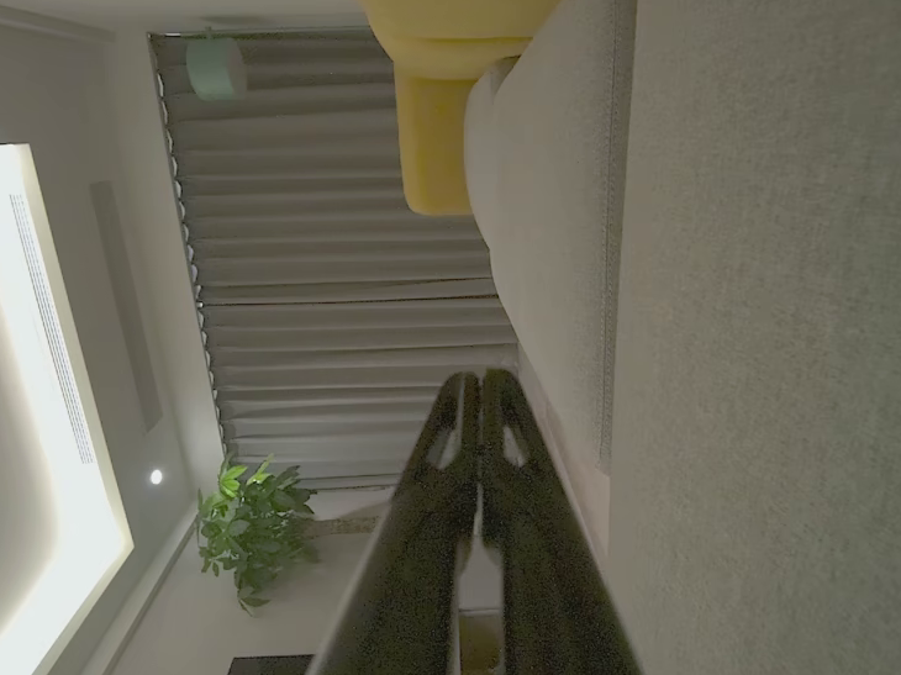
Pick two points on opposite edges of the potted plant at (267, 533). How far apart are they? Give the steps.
Real size: about 58.9 cm
Opposite edges: (199, 542), (307, 528)
Size in pixels = sqrt((307 - 199)^2 + (542 - 528)^2) = 109 px
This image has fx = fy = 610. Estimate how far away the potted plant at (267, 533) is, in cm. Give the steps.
Distance from the camera = focal length * real size / size in pixels = 610 * 58.9 / 109 = 329.6 cm
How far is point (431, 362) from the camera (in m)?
4.03
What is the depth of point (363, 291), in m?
3.86
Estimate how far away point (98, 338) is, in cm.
326.2
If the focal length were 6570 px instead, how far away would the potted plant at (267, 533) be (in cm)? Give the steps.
Distance from the camera = focal length * real size / size in pixels = 6570 * 58.9 / 109 = 3550.2 cm
